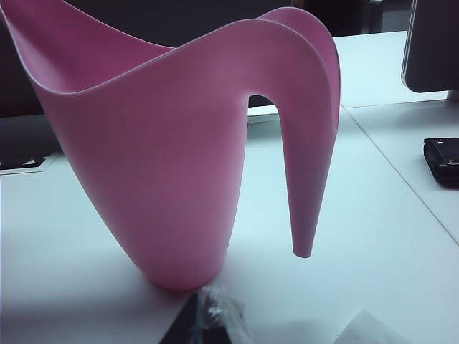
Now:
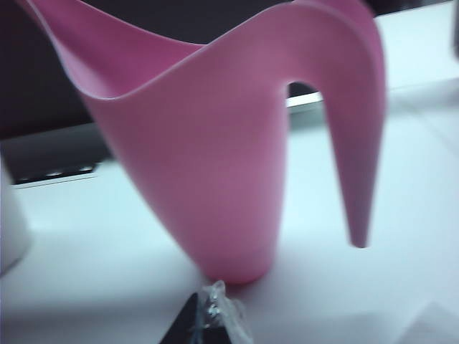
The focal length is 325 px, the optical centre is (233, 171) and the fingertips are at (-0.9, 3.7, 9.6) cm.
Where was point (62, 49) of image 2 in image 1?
[18, 38]
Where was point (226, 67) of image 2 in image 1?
[188, 74]
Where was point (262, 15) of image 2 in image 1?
[229, 27]
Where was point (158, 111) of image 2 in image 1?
[117, 111]
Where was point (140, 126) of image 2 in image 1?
[97, 124]
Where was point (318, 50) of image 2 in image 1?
[278, 68]
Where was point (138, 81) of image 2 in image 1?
[99, 78]
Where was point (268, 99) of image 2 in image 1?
[227, 109]
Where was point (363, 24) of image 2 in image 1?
[321, 47]
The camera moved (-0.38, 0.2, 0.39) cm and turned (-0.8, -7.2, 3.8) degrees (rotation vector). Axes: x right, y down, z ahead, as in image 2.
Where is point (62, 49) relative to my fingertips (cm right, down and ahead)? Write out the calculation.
Same point in image 1: (18, 38)
Lens distortion: small
Without the rotation = (18, 38) rotated by (0.8, 7.2, -3.8) degrees = (64, 55)
Shift in y = 55 - 49 = 6 px, too small to triangulate
Depth: about 21.8 cm
Right of the camera = (x - centre x) * depth / focal length = (62 - 233) * 21.8 / 325 = -11.5 cm
Down from the camera = (y - centre y) * depth / focal length = (49 - 171) * 21.8 / 325 = -8.2 cm
Offset = (right, down, depth) - fingertips = (-11.5, -8.2, 21.8) - (-0.9, 3.7, 9.6) = (-10.6, -11.9, 12.2) cm
Between the fingers? no
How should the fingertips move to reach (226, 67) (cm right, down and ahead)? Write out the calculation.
Same point in image 1: (188, 74)
Lens distortion: small
Without the rotation = (188, 74) rotated by (0.8, 7.2, -3.8) degrees = (223, 72)
Shift in y = 72 - 67 = 5 px, too small to triangulate
Depth: about 15.8 cm
Right of the camera = (x - centre x) * depth / focal length = (226 - 233) * 15.8 / 325 = -0.3 cm
Down from the camera = (y - centre y) * depth / focal length = (67 - 171) * 15.8 / 325 = -5.1 cm
Offset = (right, down, depth) - fingertips = (-0.3, -5.1, 15.8) - (-0.9, 3.7, 9.6) = (0.6, -8.8, 6.2) cm
Between the fingers? no
